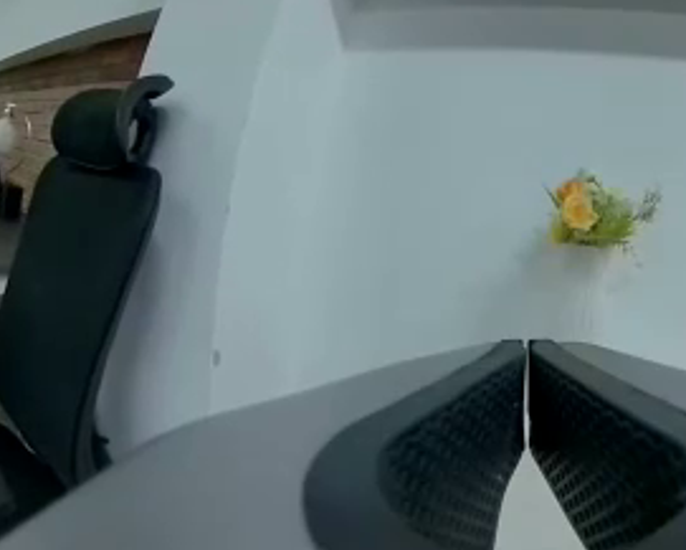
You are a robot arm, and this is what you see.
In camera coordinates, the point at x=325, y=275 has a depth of 788 mm.
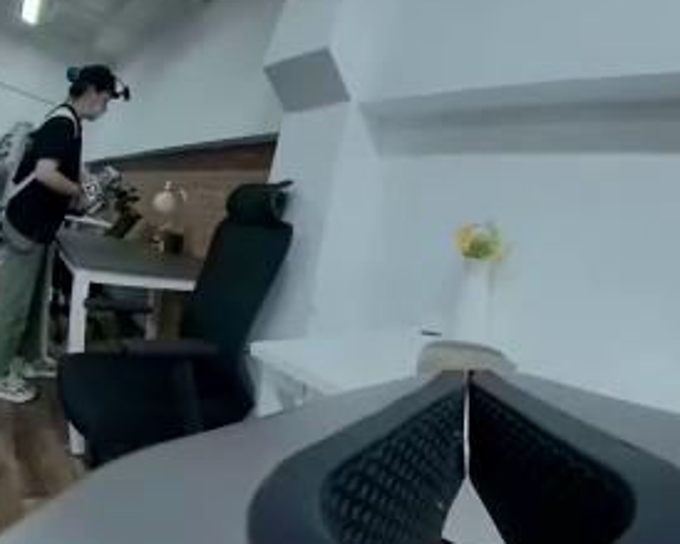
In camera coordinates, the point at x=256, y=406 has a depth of 1277 mm.
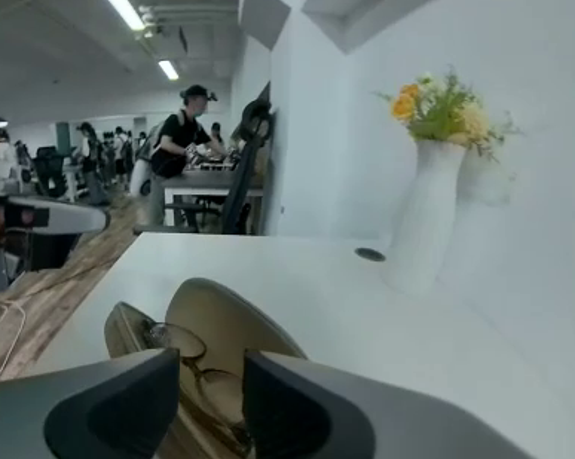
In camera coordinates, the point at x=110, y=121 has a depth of 3376 mm.
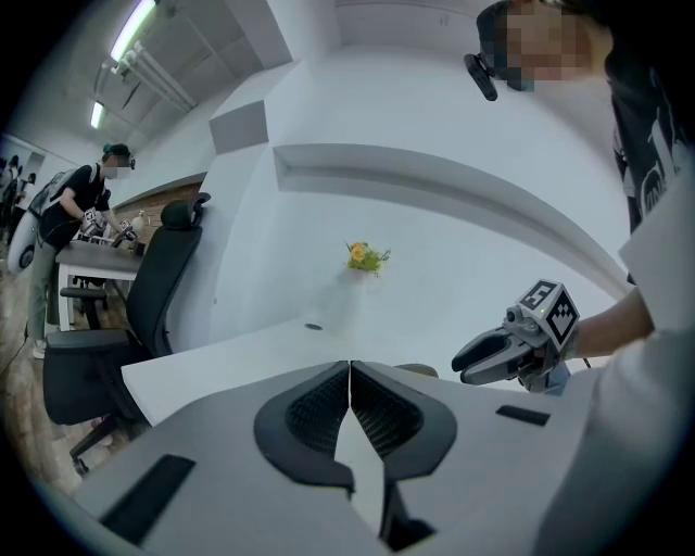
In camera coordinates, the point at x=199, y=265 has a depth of 580 mm.
